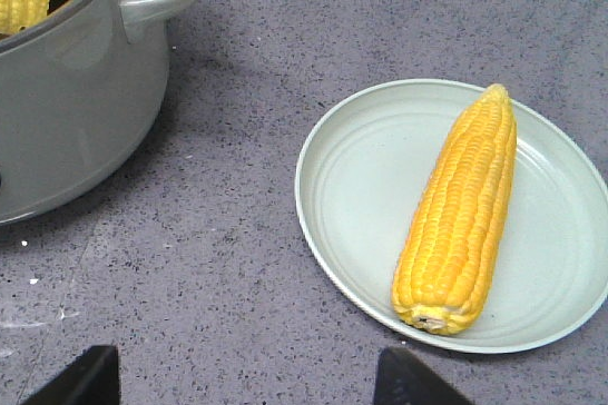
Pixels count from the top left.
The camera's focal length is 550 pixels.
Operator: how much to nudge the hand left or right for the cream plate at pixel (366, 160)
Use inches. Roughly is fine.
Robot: Just about 3 in to the right.
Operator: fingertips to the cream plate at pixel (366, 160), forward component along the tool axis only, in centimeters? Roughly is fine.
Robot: Around 27 cm forward.
